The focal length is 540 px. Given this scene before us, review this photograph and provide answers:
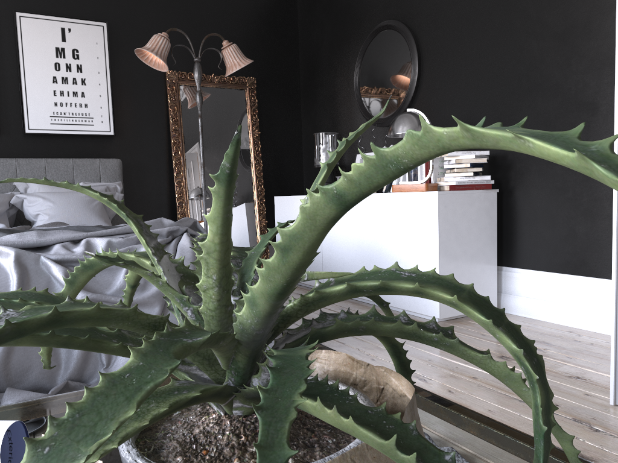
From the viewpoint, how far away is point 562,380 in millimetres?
2457

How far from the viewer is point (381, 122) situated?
15.9 ft

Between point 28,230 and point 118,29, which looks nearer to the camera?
point 28,230

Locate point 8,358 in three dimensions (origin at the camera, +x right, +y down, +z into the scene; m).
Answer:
(-1.31, 0.50, 2.32)

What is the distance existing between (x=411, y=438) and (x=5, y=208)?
477cm

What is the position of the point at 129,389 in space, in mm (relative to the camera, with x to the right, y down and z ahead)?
(-71, 58, 211)

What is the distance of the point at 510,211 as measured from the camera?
3771mm

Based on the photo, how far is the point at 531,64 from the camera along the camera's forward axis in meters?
3.53

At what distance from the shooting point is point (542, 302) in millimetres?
3565

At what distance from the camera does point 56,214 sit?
14.1 ft

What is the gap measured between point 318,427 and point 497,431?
0.47 m

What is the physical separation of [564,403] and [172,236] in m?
2.12

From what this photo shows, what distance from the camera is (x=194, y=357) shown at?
321mm

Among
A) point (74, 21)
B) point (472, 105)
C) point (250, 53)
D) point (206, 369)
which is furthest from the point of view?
point (250, 53)

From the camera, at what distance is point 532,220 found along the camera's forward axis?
3.62 metres

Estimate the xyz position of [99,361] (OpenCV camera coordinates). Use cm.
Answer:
(-99, 56, 252)

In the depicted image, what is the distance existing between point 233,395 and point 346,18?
18.1 ft

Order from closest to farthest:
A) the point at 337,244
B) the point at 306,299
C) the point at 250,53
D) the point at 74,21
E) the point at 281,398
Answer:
the point at 281,398 → the point at 306,299 → the point at 337,244 → the point at 74,21 → the point at 250,53

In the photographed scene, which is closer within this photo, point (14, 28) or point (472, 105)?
point (472, 105)

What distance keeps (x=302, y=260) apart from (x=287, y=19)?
20.9ft

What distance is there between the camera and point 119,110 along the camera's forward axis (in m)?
5.23

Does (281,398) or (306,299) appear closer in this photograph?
(281,398)

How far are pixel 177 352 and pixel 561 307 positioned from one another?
11.9 ft
